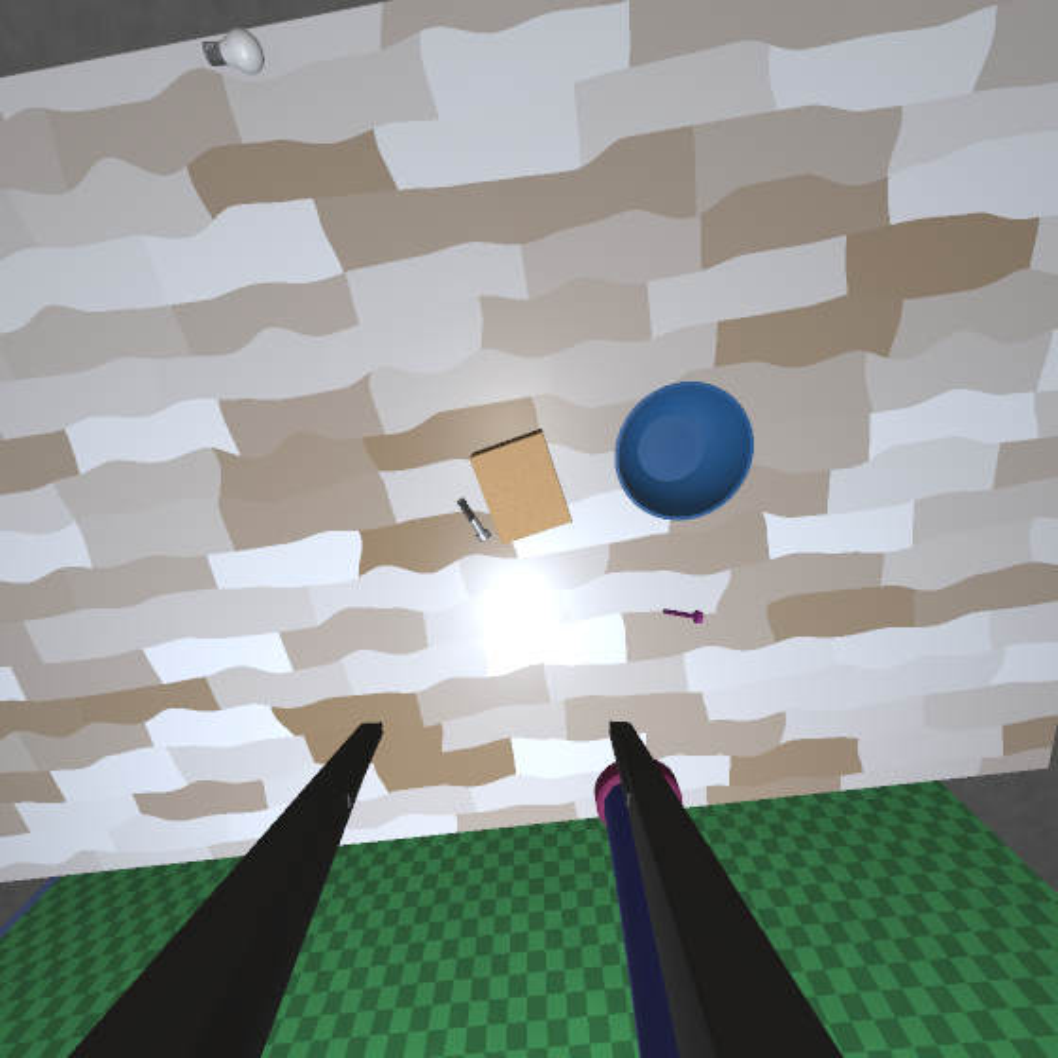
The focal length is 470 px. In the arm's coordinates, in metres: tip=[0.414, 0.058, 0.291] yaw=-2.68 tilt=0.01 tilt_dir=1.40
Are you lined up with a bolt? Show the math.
Bolt: pixel (475, 522)
Spot straight below the gripper: (518, 513)
Offset right in the image ≈ -0.040 m
Offset up in the image ≈ -0.015 m
Image right, in the arm's axes = (cos(yaw), sin(yaw)) = (cos(-2.68), sin(-2.68)) = (-0.895, -0.445)
Image up, in the arm's axes = (-sin(yaw), cos(yaw)) = (0.445, -0.895)
Move = offset right · image right + offset up · image up = -0.040 · (-0.895, -0.445) + (-0.015) · (0.445, -0.895) = (0.029, 0.031) m
Target = tip + move = (0.414, 0.058) + (0.029, 0.031) = (0.443, 0.089) m
Distance to move = √(0.029² + 0.031²) = 0.042 m
Lined up (within 0.02 m)? 0.042 ≥ 0.02, so no
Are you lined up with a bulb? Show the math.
Bulb: pixel (237, 51)
Spot straight below the gripper: (518, 513)
Offset right in the image ≈ -0.182 m
Offset up in the image ≈ 0.310 m
Image right, in the arm's axes = (cos(yaw), sin(yaw)) = (cos(-2.68), sin(-2.68)) = (-0.895, -0.445)
Image up, in the arm's axes = (-sin(yaw), cos(yaw)) = (0.445, -0.895)
Move = offset right · image right + offset up · image up = -0.182 · (-0.895, -0.445) + 0.310 · (0.445, -0.895) = (0.301, -0.196) m
Target = tip + move = (0.414, 0.058) + (0.301, -0.196) = (0.715, -0.138) m
Distance to move = √(0.301² + (-0.196)²) = 0.359 m
Lined up (within 0.02 m)? 0.359 ≥ 0.02, so no
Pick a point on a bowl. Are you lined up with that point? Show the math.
Bowl: pixel (684, 450)
Spot straight below the gripper: (518, 513)
Offset right in the image ≈ 0.141 m
Offset up in the image ≈ 0.045 m
Image right, in the arm's axes = (cos(yaw), sin(yaw)) = (cos(-2.68), sin(-2.68)) = (-0.895, -0.445)
Image up, in the arm's axes = (-sin(yaw), cos(yaw)) = (0.445, -0.895)
Move = offset right · image right + offset up · image up = 0.141 · (-0.895, -0.445) + 0.045 · (0.445, -0.895) = (-0.106, -0.103) m
Target = tip + move = (0.414, 0.058) + (-0.106, -0.103) = (0.308, -0.045) m
Distance to move = √((-0.106)² + (-0.103)²) = 0.148 m
Lined up (within 0.02 m)? 0.148 ≥ 0.02, so no
